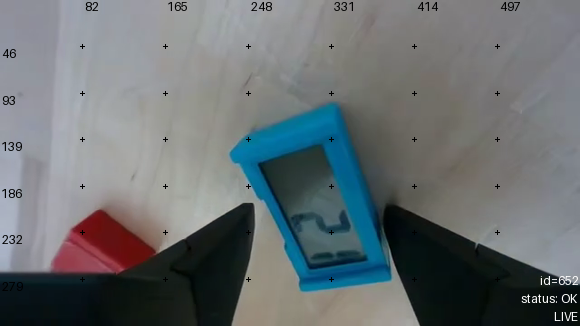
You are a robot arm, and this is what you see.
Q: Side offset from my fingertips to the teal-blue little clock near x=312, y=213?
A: Left by 4 mm
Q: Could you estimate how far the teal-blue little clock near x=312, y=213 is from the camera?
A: 95 mm
